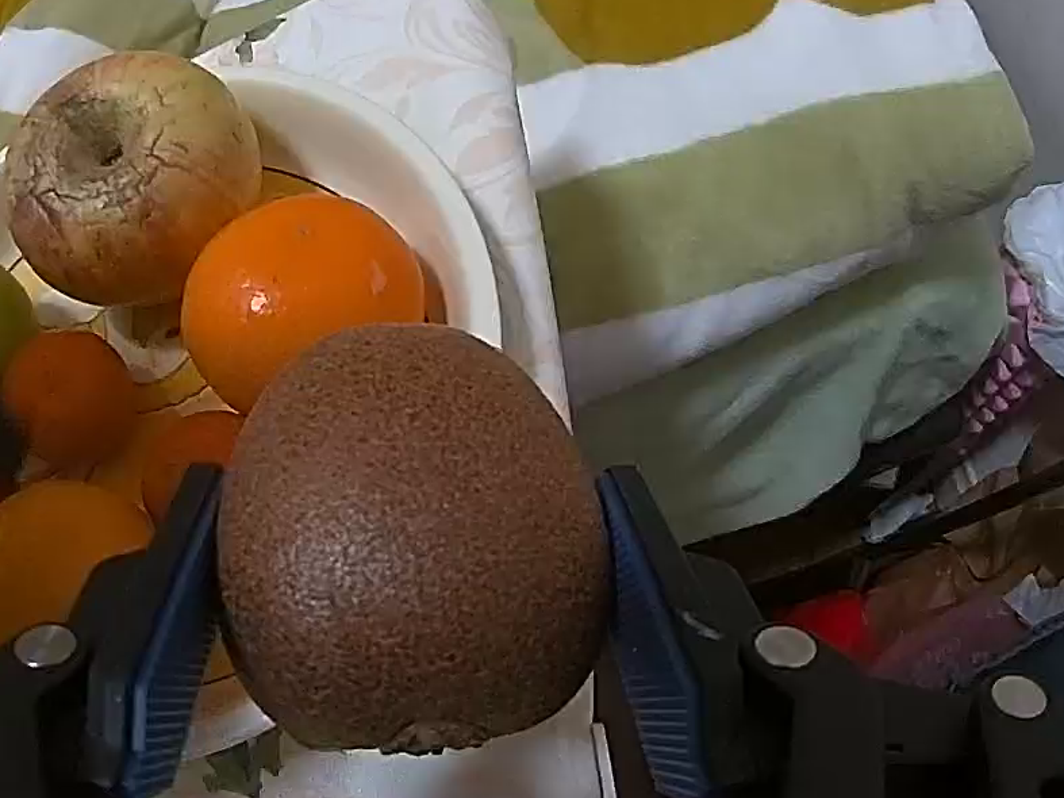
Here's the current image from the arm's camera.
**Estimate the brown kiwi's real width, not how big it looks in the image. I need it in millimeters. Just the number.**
48

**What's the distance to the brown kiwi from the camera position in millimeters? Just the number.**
91

